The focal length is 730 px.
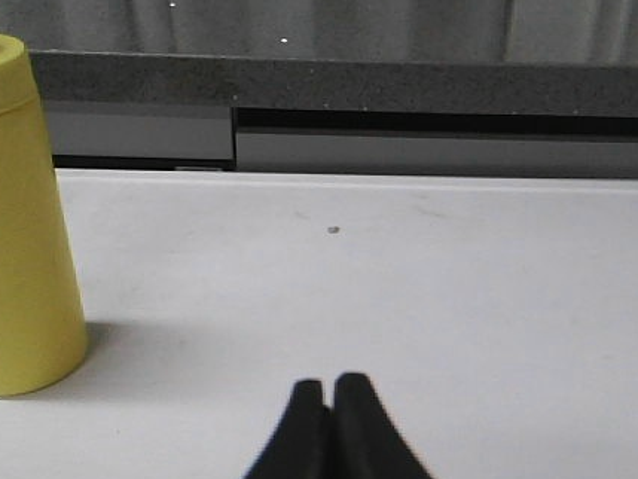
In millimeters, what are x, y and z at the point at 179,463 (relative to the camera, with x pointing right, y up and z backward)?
(-61, -98, -323)

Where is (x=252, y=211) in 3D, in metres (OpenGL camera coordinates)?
(-0.049, 0.020, -0.532)

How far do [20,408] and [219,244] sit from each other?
174 millimetres

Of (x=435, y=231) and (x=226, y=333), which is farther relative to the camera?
(x=435, y=231)

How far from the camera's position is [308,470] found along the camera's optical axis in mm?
85

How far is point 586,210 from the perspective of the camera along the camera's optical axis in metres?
0.53

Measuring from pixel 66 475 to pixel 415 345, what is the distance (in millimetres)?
184

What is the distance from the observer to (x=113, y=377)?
37.4 cm

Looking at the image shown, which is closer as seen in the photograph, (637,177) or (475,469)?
(475,469)

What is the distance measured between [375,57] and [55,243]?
29.1 cm

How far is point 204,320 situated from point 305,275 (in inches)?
2.90

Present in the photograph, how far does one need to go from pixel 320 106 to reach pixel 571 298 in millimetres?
233

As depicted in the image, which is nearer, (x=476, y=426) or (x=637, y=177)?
(x=476, y=426)

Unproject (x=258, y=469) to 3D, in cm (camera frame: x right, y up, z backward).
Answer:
(-0.7, -2.7, -8.6)

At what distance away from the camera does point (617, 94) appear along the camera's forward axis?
0.54m

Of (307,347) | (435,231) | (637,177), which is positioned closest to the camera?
(307,347)

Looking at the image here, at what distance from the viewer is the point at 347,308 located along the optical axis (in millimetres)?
428

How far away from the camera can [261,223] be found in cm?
51.7

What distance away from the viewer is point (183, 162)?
0.60 metres

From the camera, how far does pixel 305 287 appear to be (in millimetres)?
446

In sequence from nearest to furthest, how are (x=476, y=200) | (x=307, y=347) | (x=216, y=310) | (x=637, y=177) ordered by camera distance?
(x=307, y=347), (x=216, y=310), (x=476, y=200), (x=637, y=177)

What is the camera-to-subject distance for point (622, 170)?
588 millimetres

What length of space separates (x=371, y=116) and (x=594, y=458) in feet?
1.11
